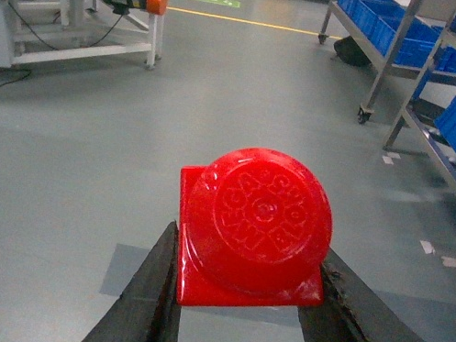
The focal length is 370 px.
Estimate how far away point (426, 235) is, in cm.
150.8
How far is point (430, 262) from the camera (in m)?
1.40
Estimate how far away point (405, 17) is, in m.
1.89
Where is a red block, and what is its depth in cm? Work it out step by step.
Position in the image: (255, 237)
Opposite edges: (254, 148), (254, 305)
Size in pixels = 305 - 148 = 157 px
Physical size ~ 3.2 cm
Distance = focal length * physical size / size in pixels = 370 * 3.2 / 157 = 7.5 cm
